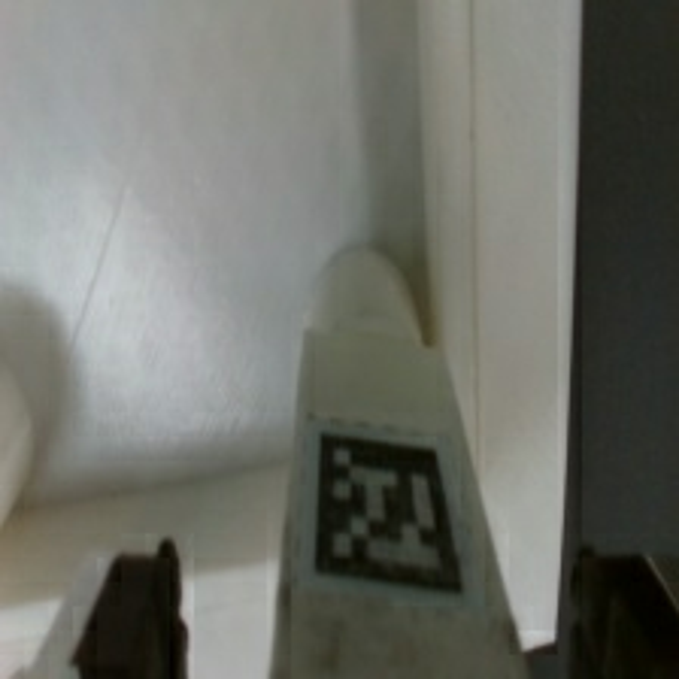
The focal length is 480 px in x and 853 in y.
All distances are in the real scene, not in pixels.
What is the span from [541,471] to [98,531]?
0.111m

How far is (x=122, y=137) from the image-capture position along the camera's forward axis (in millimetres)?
120

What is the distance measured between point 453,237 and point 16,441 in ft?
0.402

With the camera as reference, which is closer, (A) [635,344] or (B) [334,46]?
(B) [334,46]

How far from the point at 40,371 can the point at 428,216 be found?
0.359 feet

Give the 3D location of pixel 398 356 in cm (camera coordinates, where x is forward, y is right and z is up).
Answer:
(8.8, 1.0, -0.2)

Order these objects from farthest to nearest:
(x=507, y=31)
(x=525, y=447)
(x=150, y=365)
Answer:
(x=150, y=365)
(x=525, y=447)
(x=507, y=31)

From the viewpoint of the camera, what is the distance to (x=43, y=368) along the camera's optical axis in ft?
0.437

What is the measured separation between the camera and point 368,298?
0.098 m

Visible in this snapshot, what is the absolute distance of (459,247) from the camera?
0.331 feet

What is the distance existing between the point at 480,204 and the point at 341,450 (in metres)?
0.047

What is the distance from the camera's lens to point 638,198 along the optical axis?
0.421 ft

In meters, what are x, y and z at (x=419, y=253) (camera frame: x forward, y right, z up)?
(0.128, 0.020, 0.012)

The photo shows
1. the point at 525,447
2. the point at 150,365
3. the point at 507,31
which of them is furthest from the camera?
the point at 150,365

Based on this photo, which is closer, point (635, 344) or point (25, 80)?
point (25, 80)

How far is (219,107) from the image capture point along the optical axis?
118 millimetres

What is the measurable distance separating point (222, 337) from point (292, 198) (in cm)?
3.0

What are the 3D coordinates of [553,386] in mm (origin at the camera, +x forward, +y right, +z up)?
(108, 47, -7)

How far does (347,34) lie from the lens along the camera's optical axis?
11.5 centimetres

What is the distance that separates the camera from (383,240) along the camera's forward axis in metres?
0.127

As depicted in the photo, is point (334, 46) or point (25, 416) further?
point (25, 416)

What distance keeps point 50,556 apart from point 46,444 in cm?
2.8

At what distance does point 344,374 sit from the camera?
0.265 ft
